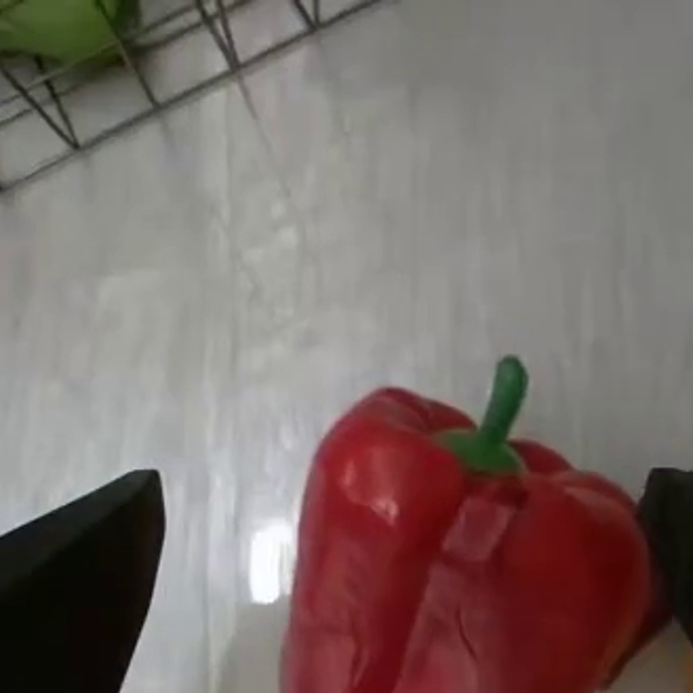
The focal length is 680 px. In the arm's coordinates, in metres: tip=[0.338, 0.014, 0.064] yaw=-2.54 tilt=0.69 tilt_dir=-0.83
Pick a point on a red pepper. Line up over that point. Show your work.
Red pepper: at (462, 569)
Going straight down, the gripper lands at: (405, 511)
Gap right in the image ≈ 0.009 m
Gap up in the image ≈ -0.010 m
Image right, in the arm's axes = (cos(yaw), sin(yaw)) = (cos(-2.54), sin(-2.54)) = (-0.824, -0.566)
Image up, in the arm's axes = (-sin(yaw), cos(yaw)) = (0.566, -0.824)
Move = gap right × image right + gap up × image up = 0.009 × (-0.824, -0.566) + (-0.010) × (0.566, -0.824) = (-0.013, 0.003) m
Target = tip + move = (0.338, 0.014) + (-0.013, 0.003) = (0.325, 0.017) m
Distance to move = √((-0.013)² + 0.003²) = 0.013 m
Lined up already (within 0.02 m)? 0.013 < 0.02, so yes
